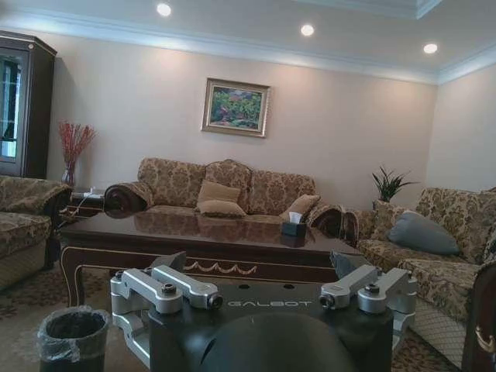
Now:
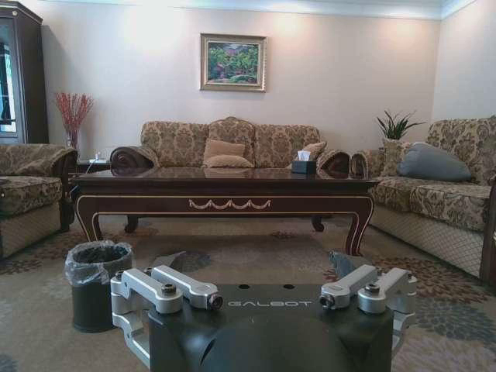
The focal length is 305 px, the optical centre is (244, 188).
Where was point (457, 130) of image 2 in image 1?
[448, 201]
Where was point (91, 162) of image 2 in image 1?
[85, 196]
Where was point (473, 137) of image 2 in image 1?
[463, 211]
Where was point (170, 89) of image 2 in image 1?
[172, 127]
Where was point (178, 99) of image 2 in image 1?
[179, 138]
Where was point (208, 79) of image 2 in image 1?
[211, 121]
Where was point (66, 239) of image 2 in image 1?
[47, 280]
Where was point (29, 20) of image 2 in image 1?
[44, 53]
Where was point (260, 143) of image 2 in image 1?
[255, 189]
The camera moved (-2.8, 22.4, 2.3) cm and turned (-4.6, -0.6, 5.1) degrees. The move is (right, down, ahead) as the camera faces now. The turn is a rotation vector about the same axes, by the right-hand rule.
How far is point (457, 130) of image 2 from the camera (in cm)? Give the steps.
Match in image 1: (448, 201)
Lens distortion: small
With the camera's turn undone = (448, 201) rotated by (4.6, 0.6, -5.1) degrees = (452, 158)
Disparity in y = 158 - 130 = 28 px
Pixels from centre = 158 - 188 = -30 px
Depth = (focal length * move down - pixels from centre * move ahead) / disparity = (305 * 22.4 - (-30) * 2.3) / 28 = (6832 - (-69)) / 28 = 6901 / 28 = 246.5 cm
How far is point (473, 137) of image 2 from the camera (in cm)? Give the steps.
Match in image 1: (463, 211)
Lens distortion: small
With the camera's turn undone = (463, 211) rotated by (4.6, 0.6, -5.1) degrees = (468, 167)
Disparity in y = 167 - 137 = 30 px
Pixels from centre = 167 - 188 = -21 px
Depth = (focal length * move down - pixels from centre * move ahead) / disparity = (305 * 22.4 - (-21) * 2.3) / 30 = (6832 - (-48.3)) / 30 = 6880.3 / 30 = 229.3 cm
